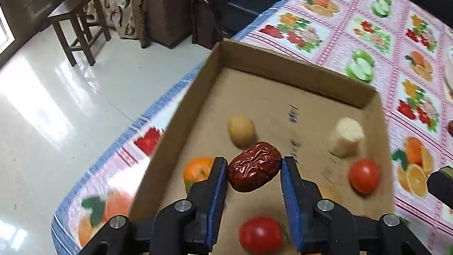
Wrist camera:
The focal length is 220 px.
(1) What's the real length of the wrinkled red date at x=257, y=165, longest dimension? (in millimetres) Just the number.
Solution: 32
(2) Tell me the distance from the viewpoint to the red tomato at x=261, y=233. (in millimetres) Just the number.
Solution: 140
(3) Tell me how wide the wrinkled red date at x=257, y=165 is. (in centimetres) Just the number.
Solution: 2.1
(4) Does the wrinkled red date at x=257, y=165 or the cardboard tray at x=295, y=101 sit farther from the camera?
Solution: cardboard tray
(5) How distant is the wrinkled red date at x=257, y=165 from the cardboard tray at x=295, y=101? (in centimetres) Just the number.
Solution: 15.5
